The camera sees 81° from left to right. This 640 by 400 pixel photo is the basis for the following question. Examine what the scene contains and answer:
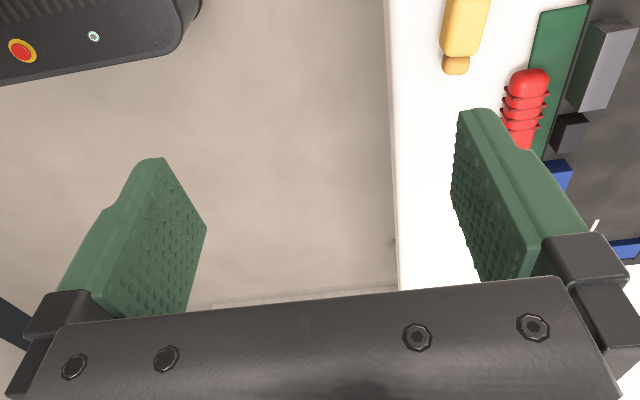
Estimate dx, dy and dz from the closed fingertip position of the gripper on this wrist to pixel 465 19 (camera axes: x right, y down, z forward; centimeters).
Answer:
(9.4, -10.6, 10.4)

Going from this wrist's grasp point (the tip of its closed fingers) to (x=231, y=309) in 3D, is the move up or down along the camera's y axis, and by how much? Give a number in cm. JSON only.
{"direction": "down", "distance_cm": 2.9}

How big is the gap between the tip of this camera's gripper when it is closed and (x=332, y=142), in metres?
1.104

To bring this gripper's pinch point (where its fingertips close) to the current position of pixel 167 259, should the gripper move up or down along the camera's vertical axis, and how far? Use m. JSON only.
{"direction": "down", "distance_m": 0.027}

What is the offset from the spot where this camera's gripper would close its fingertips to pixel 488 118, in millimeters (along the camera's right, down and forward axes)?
(50, -15, -25)

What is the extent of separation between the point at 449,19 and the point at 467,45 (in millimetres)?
21

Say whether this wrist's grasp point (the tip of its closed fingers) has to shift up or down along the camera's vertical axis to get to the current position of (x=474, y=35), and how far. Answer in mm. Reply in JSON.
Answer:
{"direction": "up", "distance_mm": 99}

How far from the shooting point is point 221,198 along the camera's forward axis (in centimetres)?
139.4

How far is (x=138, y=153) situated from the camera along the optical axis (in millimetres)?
1236

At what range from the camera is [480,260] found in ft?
0.361

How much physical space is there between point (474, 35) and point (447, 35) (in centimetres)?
1.7

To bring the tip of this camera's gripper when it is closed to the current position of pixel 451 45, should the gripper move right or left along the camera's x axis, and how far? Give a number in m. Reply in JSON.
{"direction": "right", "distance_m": 0.089}

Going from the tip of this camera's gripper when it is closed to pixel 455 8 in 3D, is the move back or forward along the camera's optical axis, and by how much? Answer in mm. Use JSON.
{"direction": "forward", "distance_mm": 102}

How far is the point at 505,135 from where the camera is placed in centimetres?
10.0

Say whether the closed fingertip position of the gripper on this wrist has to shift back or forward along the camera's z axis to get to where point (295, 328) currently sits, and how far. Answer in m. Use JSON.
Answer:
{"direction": "back", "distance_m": 0.066}

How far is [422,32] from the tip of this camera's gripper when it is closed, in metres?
0.189

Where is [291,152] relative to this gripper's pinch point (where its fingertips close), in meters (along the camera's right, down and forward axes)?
(-0.094, -0.151, 1.114)

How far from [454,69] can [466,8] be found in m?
0.042

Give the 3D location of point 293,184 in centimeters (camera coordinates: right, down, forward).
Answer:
(-9.6, -5.6, 135.0)

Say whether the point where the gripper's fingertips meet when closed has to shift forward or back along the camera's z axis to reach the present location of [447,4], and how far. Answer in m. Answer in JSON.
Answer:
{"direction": "forward", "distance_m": 0.112}
